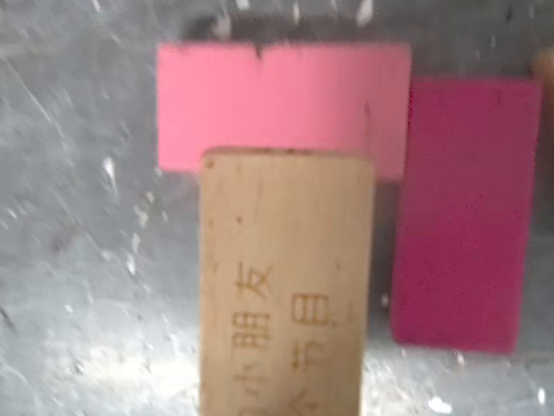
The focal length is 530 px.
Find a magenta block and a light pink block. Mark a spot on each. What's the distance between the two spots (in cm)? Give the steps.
Magenta block: at (464, 216), depth ≈ 12.3 cm
Light pink block: at (280, 105), depth ≈ 12.5 cm
Gap in the image plane ≈ 5.0 cm
Depth gap = 12.5 - 12.3 = 0.2 cm
Straight-line distance = √(gap in the image plane² + depth gap²) = √(5.0² + 0.2²) = 5.0 cm
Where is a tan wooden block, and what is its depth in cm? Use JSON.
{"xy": [280, 384], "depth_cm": 7.7}
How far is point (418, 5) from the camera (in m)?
0.132
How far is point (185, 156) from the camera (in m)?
0.129
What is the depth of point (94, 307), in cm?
15.4
